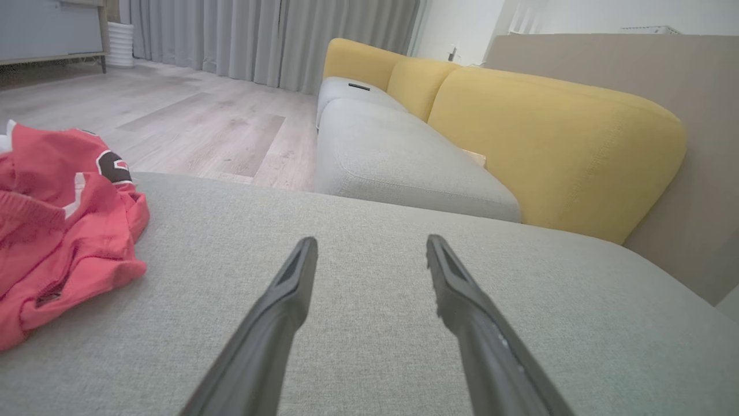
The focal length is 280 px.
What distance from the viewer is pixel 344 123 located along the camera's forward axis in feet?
3.377

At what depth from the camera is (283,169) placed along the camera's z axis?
1.424 m

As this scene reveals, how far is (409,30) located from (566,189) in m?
3.378

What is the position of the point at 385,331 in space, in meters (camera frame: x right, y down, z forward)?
(0.014, 0.098, 0.247)

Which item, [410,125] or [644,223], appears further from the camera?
[410,125]

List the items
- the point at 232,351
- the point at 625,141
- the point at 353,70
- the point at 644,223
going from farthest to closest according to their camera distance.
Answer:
the point at 353,70, the point at 644,223, the point at 625,141, the point at 232,351

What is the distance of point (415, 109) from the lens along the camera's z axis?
1.846 metres

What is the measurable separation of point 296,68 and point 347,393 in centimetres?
381.6

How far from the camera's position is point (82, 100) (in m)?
1.569

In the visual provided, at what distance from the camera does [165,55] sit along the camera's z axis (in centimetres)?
307.6

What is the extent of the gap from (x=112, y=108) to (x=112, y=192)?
1.877 m

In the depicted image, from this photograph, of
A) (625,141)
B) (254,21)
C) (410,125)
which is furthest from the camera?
(254,21)

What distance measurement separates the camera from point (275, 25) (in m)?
3.081

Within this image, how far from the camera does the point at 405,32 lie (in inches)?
130.72

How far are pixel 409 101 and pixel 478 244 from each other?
1.832 m

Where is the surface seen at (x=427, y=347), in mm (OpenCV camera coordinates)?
(50, 110, 243)

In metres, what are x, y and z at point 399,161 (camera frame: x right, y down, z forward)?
(0.081, -0.160, 0.762)

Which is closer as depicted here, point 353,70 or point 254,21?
point 353,70

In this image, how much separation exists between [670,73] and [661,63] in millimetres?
51

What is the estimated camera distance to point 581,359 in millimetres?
271

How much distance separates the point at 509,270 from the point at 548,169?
0.567 metres

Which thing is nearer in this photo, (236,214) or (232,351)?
(232,351)

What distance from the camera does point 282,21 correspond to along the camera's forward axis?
10.125 feet
